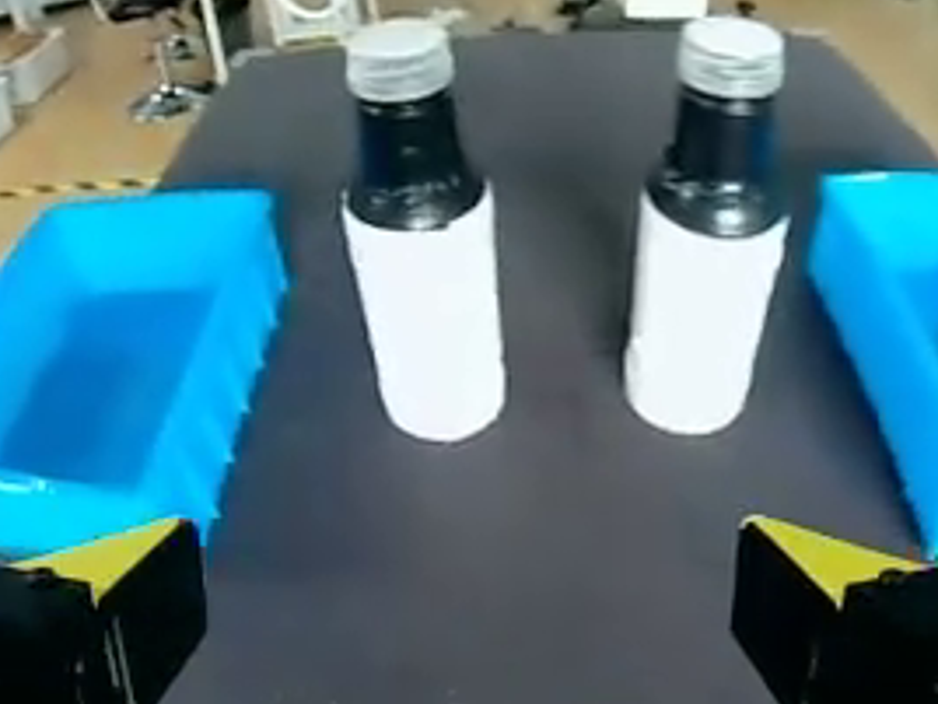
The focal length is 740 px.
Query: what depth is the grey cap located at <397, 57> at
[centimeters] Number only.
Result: 25.5
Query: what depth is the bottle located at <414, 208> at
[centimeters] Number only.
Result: 28.5
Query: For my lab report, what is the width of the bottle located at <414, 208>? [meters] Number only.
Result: 0.059
